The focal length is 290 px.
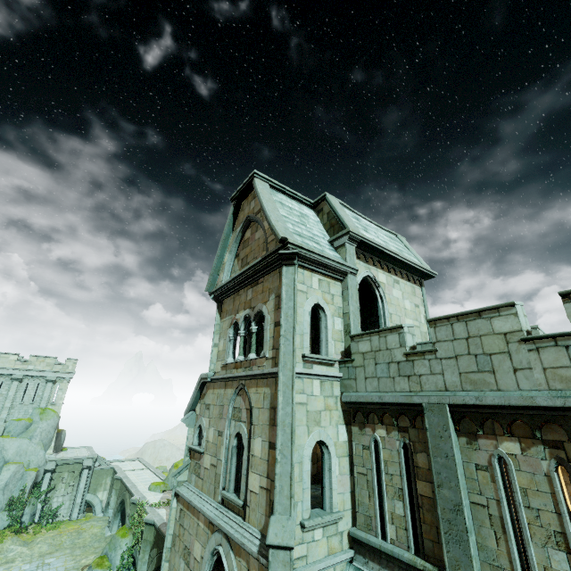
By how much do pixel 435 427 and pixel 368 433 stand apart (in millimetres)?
2290

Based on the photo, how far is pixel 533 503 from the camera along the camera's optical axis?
18.1 ft

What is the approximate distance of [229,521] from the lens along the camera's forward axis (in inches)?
350

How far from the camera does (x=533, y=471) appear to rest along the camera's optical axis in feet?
18.5

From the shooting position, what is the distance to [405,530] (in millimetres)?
7238

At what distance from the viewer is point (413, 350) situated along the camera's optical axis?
840 cm

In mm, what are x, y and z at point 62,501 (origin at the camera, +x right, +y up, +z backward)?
(-24720, -23930, -31578)

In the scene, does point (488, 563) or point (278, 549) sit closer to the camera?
point (488, 563)

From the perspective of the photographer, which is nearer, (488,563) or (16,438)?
(488,563)

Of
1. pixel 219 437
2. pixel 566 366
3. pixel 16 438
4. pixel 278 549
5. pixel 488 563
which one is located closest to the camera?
pixel 566 366

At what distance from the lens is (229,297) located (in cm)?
1359

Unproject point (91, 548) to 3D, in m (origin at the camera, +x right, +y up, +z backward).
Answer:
(-17.82, -24.13, -26.22)

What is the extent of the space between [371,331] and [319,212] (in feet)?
23.8

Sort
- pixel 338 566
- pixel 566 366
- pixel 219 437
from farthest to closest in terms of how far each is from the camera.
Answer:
pixel 219 437
pixel 338 566
pixel 566 366

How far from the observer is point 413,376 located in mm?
7824

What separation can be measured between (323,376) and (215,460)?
554cm

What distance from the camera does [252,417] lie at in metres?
9.56

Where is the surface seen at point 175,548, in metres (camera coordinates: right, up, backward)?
(-4.35, -10.38, -11.28)

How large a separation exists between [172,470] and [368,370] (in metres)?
28.4

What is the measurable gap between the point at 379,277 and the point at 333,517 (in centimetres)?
917

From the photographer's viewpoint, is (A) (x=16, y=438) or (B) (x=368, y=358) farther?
(A) (x=16, y=438)

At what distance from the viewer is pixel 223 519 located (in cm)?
910

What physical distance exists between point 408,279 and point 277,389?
9723mm
